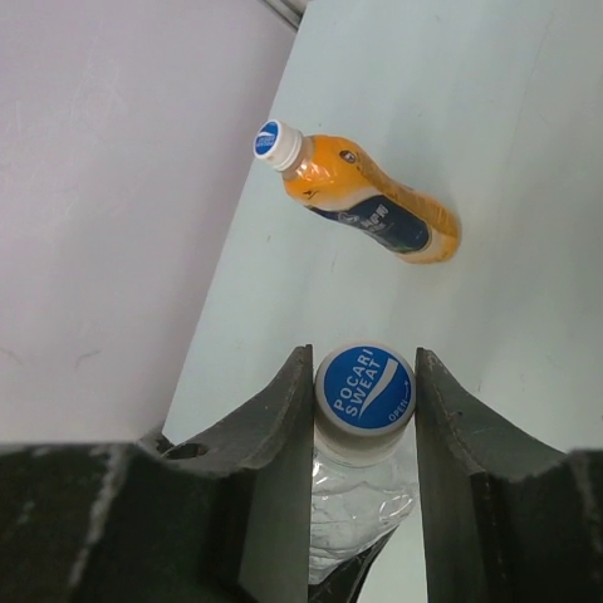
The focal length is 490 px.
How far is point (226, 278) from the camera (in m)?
0.726
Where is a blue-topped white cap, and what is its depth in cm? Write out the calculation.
Pixel: (279, 143)
Edge pixels: (257, 134), (298, 155)
Span in the image = √((298 - 257)² + (155 - 134)²) = 46 px
Physical span ≈ 3.3 cm
Distance = focal length × physical span / span in the image = 490 × 3.3 / 46 = 35.2 cm
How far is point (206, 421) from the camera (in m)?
0.680
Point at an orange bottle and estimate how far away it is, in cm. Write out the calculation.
Pixel: (329, 172)
Edge pixels: (337, 221), (375, 165)
Span in the image = √((375 - 337)² + (221 - 165)²) = 68 px
Physical span ≈ 5.2 cm
Distance = focal length × physical span / span in the image = 490 × 5.2 / 68 = 37.5 cm
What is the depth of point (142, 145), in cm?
68.6
